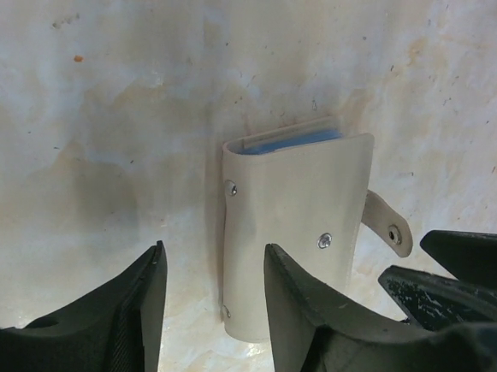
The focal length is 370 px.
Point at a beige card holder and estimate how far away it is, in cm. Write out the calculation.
Location: (300, 200)
Opposite edges: (224, 246), (388, 207)
Size in pixels = √((388 - 224)² + (246 - 207)²) = 169 px
Physical size ≈ 8.0 cm
Depth = focal length × physical size / size in pixels = 370 × 8.0 / 169 = 17.5 cm
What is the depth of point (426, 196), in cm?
26.0
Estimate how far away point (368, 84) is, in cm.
19.0
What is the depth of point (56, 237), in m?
0.14
